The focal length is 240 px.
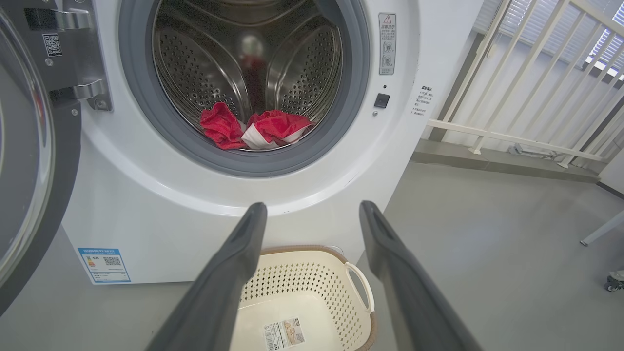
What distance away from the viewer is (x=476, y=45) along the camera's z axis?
45.25 inches

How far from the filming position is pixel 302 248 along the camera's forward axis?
511mm

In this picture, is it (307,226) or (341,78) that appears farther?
(307,226)

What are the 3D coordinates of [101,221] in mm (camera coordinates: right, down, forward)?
(-343, 86, 380)

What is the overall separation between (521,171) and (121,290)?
194.5cm

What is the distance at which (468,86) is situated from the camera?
4.103 feet

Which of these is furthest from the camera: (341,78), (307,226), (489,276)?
(489,276)

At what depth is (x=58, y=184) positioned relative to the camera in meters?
0.249

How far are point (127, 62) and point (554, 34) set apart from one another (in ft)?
5.781

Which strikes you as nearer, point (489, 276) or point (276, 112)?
point (276, 112)

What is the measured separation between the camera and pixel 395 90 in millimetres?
374

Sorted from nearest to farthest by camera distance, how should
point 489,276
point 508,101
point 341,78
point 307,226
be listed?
point 341,78 < point 307,226 < point 489,276 < point 508,101

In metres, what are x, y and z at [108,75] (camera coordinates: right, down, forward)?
(-0.245, -0.113, 0.281)

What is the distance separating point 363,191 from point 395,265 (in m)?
0.400

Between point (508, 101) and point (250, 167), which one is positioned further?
point (508, 101)

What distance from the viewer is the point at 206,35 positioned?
1.856 feet

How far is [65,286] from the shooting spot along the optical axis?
46.3 centimetres

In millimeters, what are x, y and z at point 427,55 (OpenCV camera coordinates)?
(166, -162, 337)

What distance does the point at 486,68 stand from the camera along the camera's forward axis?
120.6 centimetres

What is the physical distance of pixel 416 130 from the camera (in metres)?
0.407

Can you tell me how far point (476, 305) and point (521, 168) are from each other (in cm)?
121.8

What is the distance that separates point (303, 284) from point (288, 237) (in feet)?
0.466

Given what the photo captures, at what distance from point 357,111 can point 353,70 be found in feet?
0.207
